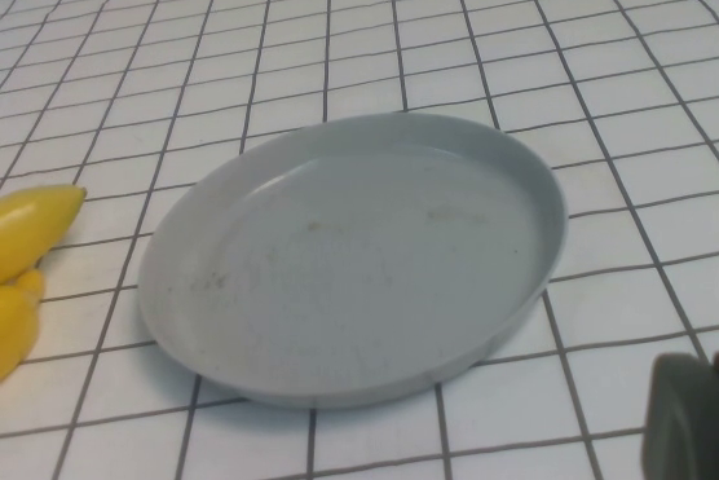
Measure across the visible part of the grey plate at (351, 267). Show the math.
Real span: about 18.7 cm
Edges: (141, 316), (565, 210)
Span in the image = sqrt((565 - 141)^2 + (316 - 210)^2) = 437 px
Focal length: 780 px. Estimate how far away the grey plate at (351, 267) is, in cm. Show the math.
Depth = focal length * real span / span in the image = 780 * 18.7 / 437 = 33.4 cm
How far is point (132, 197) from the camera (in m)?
0.43
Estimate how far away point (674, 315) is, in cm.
30.7
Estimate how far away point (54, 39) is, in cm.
62.3
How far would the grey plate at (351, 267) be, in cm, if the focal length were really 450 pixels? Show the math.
Depth = focal length * real span / span in the image = 450 * 18.7 / 437 = 19.3 cm
